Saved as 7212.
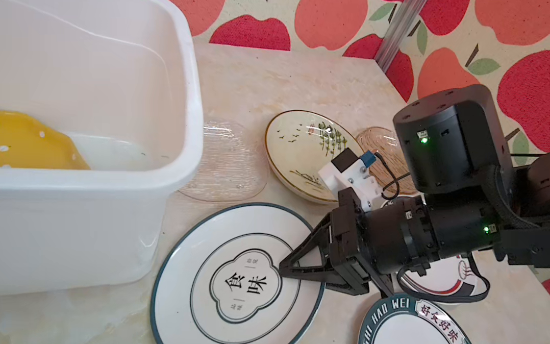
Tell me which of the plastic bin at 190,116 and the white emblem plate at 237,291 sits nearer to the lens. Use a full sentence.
Of the plastic bin at 190,116 and the white emblem plate at 237,291, the one in front from the camera's view is the plastic bin.
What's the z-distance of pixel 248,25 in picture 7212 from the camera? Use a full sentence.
Pixel 248,25 in picture 7212 is at a depth of 27.9 in.
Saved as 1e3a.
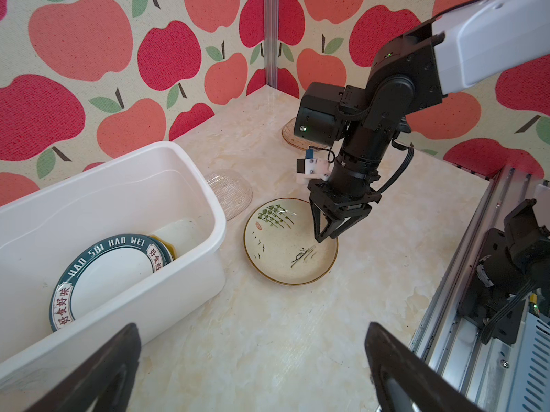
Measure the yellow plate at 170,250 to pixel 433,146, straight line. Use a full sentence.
Taking depth into account, the yellow plate at 170,250 and pixel 433,146 are 28.6 in apart.
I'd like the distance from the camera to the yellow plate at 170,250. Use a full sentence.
From the viewpoint of this photo, the yellow plate at 170,250 is 16.7 in away.
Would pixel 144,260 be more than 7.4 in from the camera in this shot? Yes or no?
Yes
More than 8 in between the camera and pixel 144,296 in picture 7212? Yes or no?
Yes
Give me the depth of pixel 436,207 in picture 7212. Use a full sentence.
Measured from the camera, pixel 436,207 in picture 7212 is 10.4 in away.
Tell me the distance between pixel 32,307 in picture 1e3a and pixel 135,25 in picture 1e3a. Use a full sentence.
The real-world distance between pixel 32,307 in picture 1e3a and pixel 135,25 in picture 1e3a is approximately 22.2 in.
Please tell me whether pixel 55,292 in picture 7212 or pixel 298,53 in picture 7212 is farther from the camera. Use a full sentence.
Depth comparison of pixel 55,292 in picture 7212 and pixel 298,53 in picture 7212: the farther is pixel 298,53 in picture 7212.
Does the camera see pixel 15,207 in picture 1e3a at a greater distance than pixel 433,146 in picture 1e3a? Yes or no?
No
